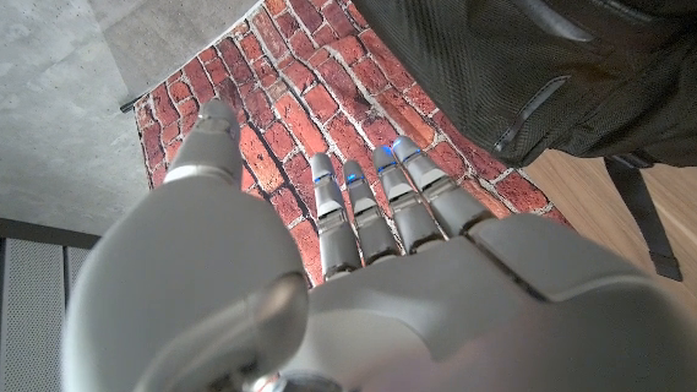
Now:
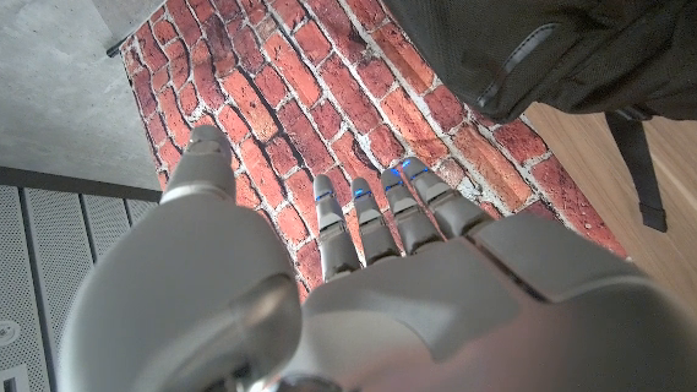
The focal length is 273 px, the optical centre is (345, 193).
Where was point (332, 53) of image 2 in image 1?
[339, 112]
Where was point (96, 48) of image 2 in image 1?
[111, 104]
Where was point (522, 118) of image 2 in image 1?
[523, 171]
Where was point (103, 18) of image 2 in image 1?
[123, 79]
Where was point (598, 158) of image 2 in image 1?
[600, 208]
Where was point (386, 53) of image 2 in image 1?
[389, 113]
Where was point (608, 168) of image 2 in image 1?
[611, 218]
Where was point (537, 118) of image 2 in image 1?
[536, 172]
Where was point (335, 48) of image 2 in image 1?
[341, 108]
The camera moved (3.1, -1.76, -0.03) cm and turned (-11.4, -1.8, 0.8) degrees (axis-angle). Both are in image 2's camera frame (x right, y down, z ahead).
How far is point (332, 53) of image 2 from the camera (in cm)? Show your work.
Same point in image 1: (339, 112)
Lens distortion: small, but non-square pixels can throw off triangulation
Depth ~ 62.1 cm
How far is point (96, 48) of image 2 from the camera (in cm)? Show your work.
Same point in image 1: (111, 104)
Lens distortion: small, but non-square pixels can throw off triangulation
Depth ~ 87.1 cm
